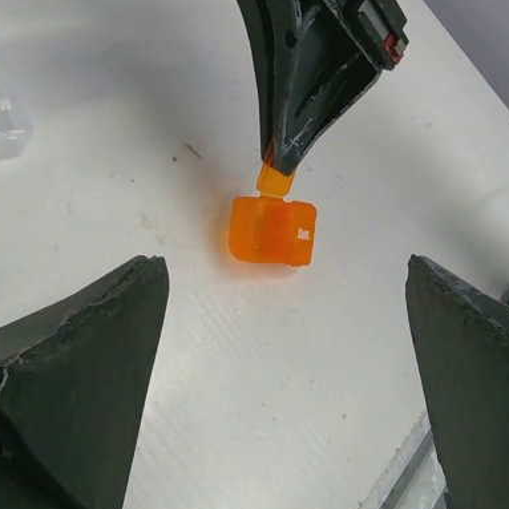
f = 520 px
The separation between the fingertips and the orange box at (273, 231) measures 0.161 metres.
